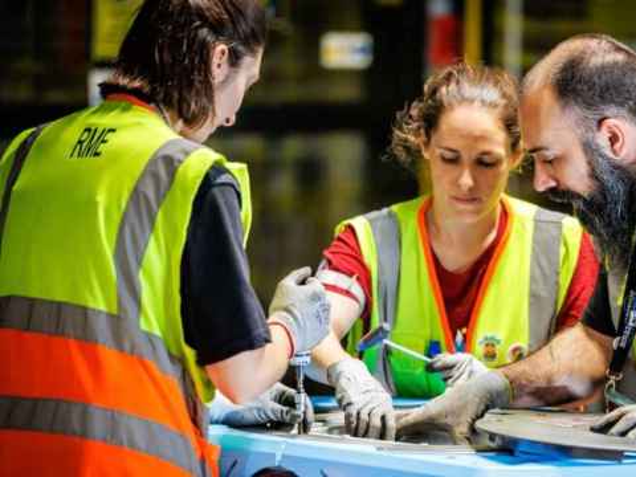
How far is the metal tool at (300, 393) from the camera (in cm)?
542.1
